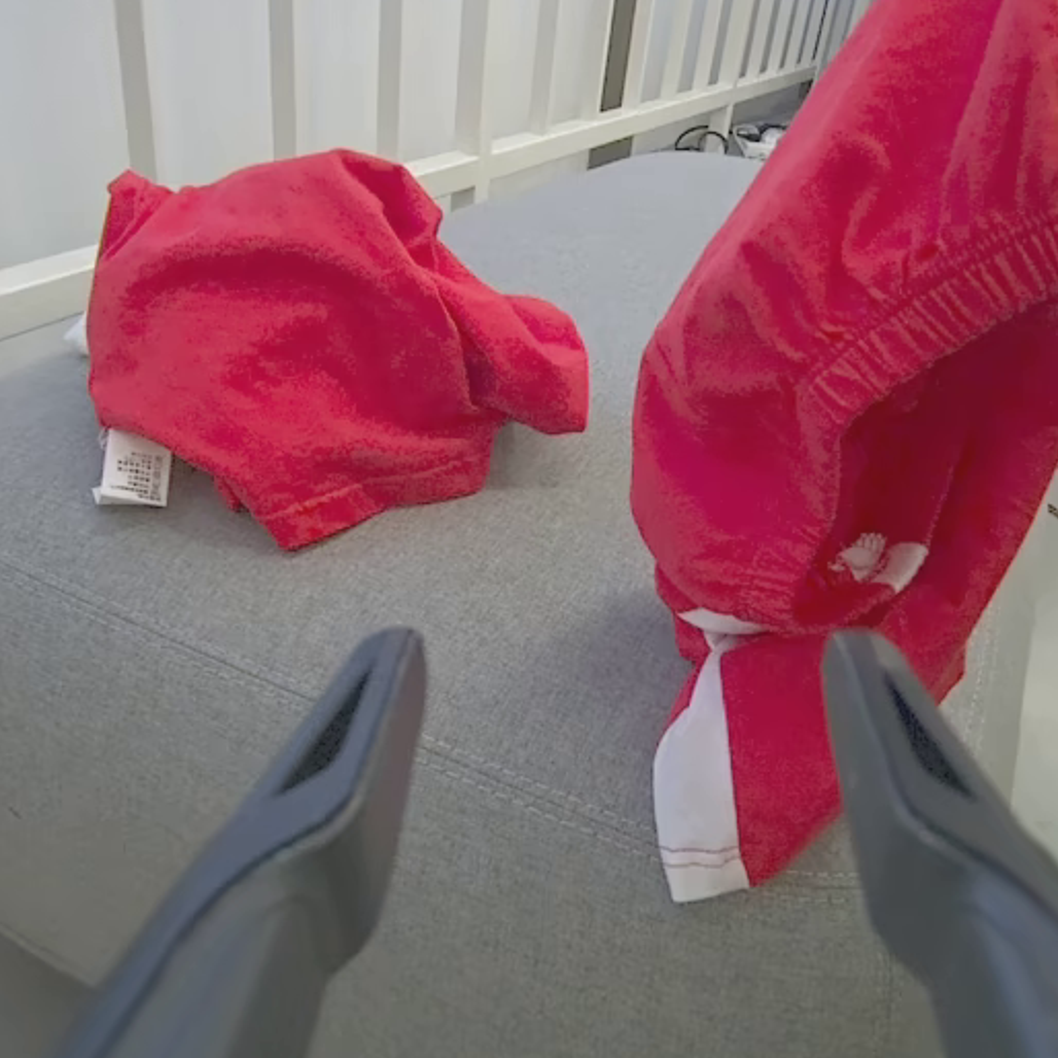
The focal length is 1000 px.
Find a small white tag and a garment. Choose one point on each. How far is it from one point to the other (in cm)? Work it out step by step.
Small white tag: pixel (136, 457), depth ≈ 40.5 cm
Garment: pixel (318, 359), depth ≈ 40.1 cm
Gap across the image ≈ 8.5 cm
Depth gap = 40.5 − 40.1 = 0.4 cm
Distance = √(gap across the image² + depth gap²) = √(8.5² + 0.4²) = 8.5 cm
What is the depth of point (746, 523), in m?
0.276
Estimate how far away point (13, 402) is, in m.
0.464
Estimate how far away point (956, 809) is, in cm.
8.3
